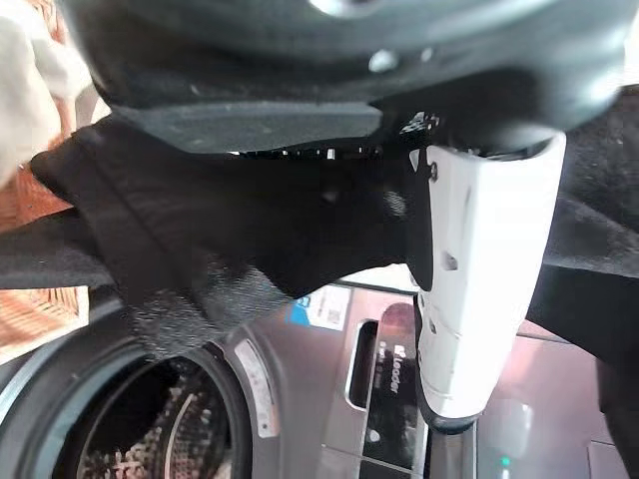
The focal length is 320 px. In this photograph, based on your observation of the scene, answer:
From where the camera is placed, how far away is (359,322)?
0.381 m

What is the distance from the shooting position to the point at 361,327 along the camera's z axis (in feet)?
1.239
